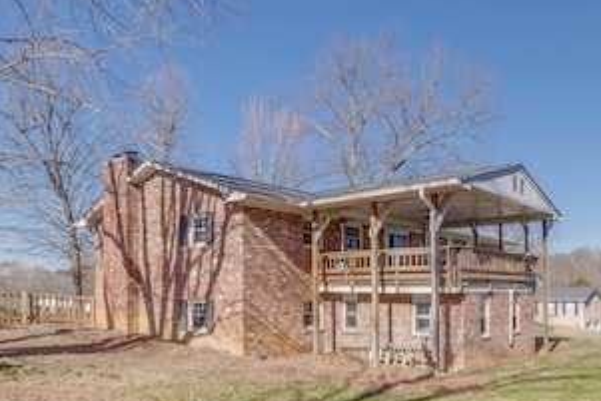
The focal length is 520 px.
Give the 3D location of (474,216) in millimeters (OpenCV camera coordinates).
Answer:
(7233, 685, 20887)

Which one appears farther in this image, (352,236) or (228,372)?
(352,236)

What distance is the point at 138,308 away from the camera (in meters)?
20.2

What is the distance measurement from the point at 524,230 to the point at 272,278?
9578 millimetres

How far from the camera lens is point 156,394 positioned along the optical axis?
35.2ft

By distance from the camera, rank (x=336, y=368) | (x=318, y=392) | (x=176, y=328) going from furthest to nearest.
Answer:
(x=176, y=328), (x=336, y=368), (x=318, y=392)

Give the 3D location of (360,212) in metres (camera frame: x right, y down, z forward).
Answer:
(2.25, 0.51, 18.84)

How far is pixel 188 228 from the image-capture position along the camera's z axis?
18992 mm

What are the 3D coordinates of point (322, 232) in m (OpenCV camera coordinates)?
(0.85, 1.16, 17.86)

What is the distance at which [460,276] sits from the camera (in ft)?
50.1

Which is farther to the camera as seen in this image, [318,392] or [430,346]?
[430,346]

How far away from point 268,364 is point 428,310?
17.4 feet

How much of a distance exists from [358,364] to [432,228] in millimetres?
4750

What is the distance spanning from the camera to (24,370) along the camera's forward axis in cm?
1222

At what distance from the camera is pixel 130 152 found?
21.6 meters

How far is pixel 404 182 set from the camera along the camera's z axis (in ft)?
51.8

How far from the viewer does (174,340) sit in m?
18.6

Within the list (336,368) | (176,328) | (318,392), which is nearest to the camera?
(318,392)

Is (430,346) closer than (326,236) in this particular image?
Yes

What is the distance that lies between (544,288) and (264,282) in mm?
11033

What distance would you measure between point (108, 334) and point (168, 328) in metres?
2.37

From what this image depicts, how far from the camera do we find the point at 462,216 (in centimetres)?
2107

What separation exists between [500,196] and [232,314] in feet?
30.7
